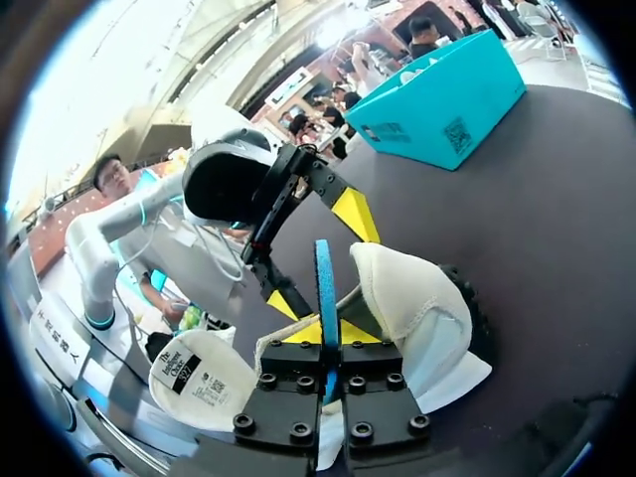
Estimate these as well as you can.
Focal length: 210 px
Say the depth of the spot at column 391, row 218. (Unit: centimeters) 31 cm, roughly.
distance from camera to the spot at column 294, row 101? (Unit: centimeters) The spot at column 294, row 101 sits about 564 cm away.
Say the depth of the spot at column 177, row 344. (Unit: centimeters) Maybe 10 cm.
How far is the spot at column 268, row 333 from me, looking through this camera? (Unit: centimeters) About 38 cm.
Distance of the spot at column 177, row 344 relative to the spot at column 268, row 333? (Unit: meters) That's roughly 0.30 m.
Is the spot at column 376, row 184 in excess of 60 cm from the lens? No
